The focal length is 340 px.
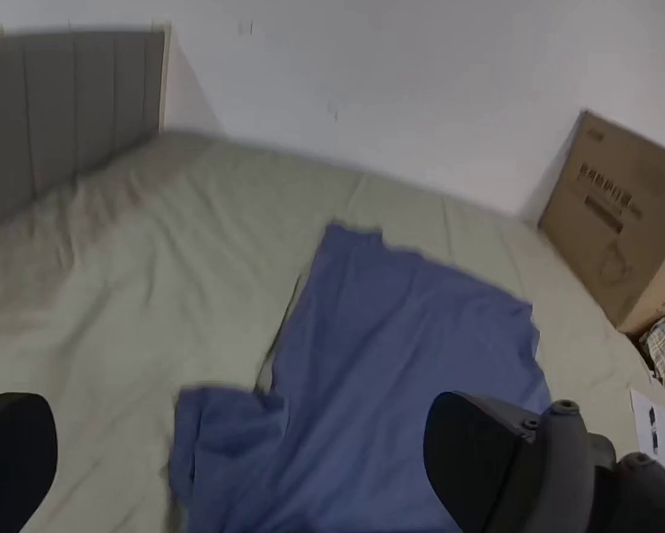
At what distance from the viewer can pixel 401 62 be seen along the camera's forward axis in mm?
957

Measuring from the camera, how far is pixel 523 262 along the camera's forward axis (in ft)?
2.97

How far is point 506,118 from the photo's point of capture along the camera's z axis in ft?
3.43

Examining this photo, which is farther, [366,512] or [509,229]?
[509,229]

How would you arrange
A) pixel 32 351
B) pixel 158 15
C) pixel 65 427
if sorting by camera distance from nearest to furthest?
pixel 65 427
pixel 32 351
pixel 158 15

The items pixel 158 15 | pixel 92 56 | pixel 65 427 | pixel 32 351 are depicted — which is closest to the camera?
pixel 65 427

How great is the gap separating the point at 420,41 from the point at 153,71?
0.84 meters

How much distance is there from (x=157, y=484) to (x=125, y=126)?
88.8 centimetres

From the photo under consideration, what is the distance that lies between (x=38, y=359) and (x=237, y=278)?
30.8cm

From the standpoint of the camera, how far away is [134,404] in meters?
0.30

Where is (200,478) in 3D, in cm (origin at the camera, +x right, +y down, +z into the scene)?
(-10.9, 20.2, 26.7)

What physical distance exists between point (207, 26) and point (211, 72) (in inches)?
6.27

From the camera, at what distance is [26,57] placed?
34.3cm

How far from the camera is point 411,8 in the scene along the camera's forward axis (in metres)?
0.86

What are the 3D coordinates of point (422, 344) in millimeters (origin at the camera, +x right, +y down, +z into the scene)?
(141, 120, 520)

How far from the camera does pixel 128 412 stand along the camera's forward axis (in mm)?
289

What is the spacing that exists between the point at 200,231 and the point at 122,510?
471 mm

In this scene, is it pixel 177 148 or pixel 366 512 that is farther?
pixel 177 148

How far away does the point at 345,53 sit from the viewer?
94.4cm

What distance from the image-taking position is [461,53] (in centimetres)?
93.2

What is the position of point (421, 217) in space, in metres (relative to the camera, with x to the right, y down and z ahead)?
(0.246, -0.128, 0.927)

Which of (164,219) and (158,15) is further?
(158,15)

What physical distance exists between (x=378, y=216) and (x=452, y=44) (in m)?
0.64
